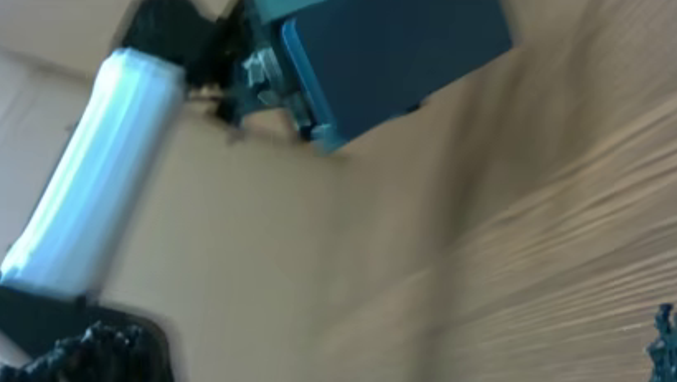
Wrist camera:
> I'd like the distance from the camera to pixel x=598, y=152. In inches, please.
That's 12.6 in.
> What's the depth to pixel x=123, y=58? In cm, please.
It's roughly 40.7 cm from the lens.
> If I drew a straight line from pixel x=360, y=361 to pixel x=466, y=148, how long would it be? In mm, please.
Best guess: 332 mm.
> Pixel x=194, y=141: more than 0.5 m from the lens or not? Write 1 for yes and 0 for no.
1
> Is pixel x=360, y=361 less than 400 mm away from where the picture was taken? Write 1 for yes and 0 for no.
0
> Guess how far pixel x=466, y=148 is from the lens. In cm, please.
The camera is 53.8 cm from pixel x=466, y=148.
